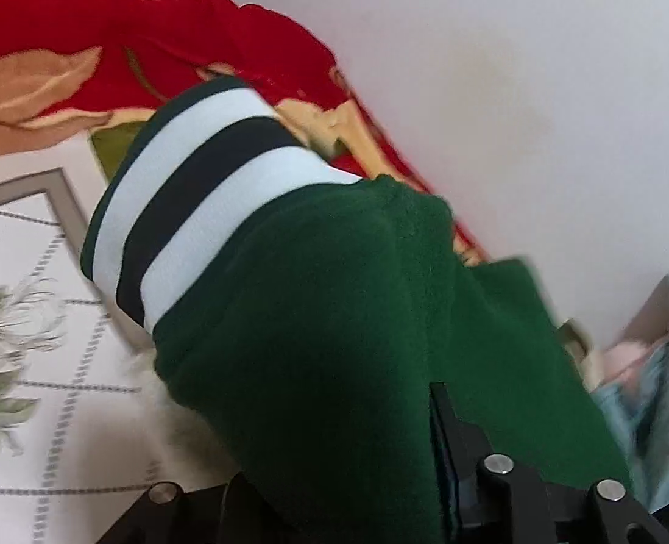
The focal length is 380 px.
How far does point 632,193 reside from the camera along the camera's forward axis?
0.538 m

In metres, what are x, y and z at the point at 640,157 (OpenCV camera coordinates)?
(0.570, -0.237, 0.511)

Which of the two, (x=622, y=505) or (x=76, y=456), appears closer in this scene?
(x=622, y=505)

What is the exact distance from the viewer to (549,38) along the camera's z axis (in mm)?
525

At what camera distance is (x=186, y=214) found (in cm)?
8.7

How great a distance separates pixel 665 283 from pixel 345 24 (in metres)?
0.879

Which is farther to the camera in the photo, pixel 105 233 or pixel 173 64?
pixel 173 64

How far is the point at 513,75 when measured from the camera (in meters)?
0.584

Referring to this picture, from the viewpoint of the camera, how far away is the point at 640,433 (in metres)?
0.413

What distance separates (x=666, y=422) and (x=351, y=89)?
0.855 meters

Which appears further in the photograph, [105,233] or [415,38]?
[415,38]

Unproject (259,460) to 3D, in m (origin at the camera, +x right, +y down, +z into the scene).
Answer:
(-0.017, 0.039, 0.071)

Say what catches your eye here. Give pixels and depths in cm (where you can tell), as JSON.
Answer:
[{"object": "dark green fleece garment", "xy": [331, 369], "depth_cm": 6.6}, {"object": "red blanket", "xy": [45, 46]}, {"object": "cuff", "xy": [197, 199], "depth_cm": 8.6}, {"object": "bed", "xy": [14, 418]}]

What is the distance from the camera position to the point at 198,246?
85 mm

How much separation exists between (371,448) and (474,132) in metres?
0.713

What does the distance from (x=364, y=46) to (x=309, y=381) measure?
80.6cm

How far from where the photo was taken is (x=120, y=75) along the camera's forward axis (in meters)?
0.292

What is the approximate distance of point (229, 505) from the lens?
2.60 inches
